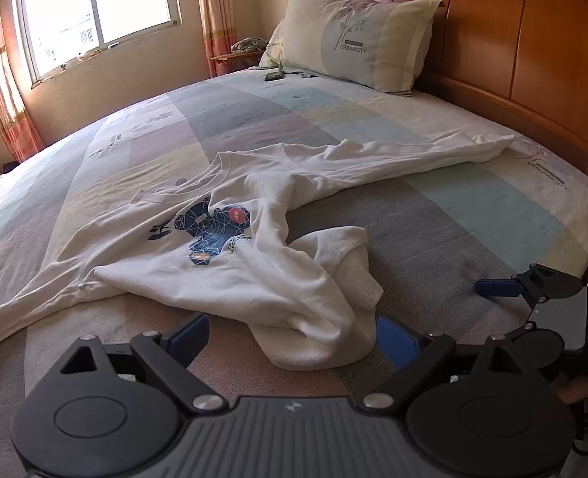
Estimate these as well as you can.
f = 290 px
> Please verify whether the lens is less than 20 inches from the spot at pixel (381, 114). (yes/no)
No.
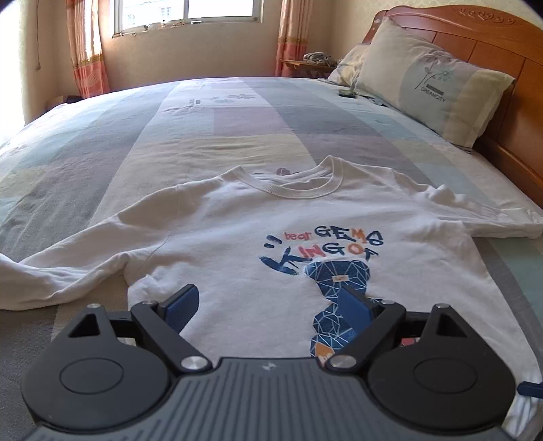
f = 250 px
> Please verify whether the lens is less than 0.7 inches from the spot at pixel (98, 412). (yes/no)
No.
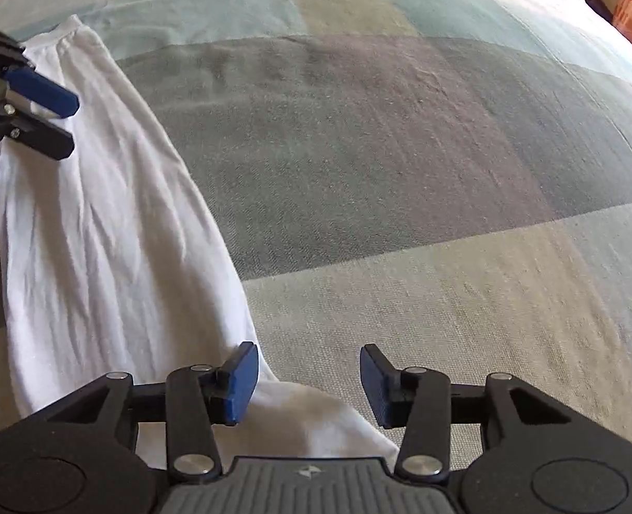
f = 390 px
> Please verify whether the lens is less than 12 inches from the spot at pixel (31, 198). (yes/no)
Yes.
